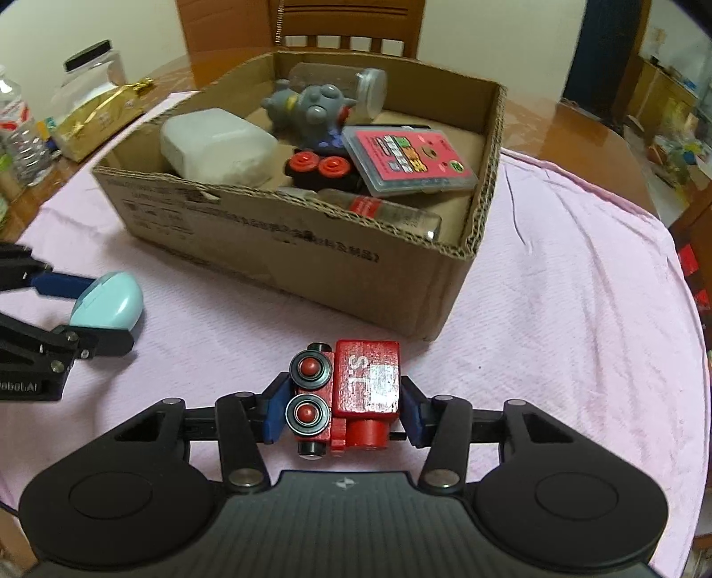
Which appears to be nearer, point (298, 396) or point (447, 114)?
point (298, 396)

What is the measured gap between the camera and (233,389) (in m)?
0.170

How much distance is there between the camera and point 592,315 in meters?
0.183

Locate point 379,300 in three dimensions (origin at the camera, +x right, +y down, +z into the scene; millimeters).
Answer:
(17, -2, 159)

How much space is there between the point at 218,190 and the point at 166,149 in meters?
0.128

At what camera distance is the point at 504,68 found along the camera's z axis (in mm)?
1365

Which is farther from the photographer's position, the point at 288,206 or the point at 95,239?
the point at 95,239

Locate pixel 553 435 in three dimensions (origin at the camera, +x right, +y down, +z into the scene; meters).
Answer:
(0.056, 0.035, 0.070)

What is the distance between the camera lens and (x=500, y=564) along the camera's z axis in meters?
0.033

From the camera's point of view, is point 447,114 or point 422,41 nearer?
point 447,114

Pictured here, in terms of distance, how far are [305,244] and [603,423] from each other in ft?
0.655

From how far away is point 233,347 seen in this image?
0.183 m

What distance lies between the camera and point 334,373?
5.06 inches

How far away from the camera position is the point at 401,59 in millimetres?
253

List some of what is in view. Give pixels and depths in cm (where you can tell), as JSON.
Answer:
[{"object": "red toy train", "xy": [351, 396], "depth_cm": 12.3}, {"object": "pink card case", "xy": [406, 159], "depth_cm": 19.3}, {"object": "pink cloth", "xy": [556, 289], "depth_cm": 19.6}, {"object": "white bottle", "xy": [217, 144], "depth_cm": 18.3}, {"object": "gold-wrapped box", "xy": [98, 115], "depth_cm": 30.9}, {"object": "water bottle", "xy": [18, 133]}]

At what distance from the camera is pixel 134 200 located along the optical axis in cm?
17.7

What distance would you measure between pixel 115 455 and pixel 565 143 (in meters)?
0.480

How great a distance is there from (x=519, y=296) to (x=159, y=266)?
252mm
